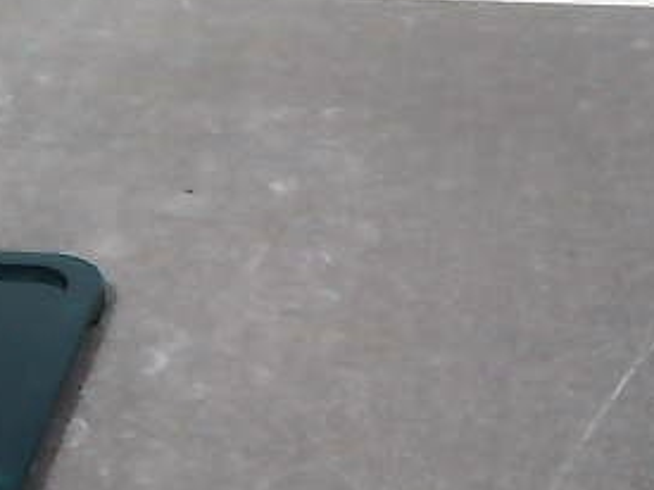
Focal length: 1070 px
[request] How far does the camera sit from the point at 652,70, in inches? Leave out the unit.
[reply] 23.7
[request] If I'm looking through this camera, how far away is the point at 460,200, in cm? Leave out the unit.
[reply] 46.0
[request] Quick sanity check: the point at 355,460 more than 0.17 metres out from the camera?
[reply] yes
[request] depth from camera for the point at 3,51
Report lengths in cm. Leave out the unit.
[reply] 59.8
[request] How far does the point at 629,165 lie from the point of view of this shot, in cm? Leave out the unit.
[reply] 49.4
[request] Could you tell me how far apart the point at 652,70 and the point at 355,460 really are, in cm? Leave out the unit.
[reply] 37.1
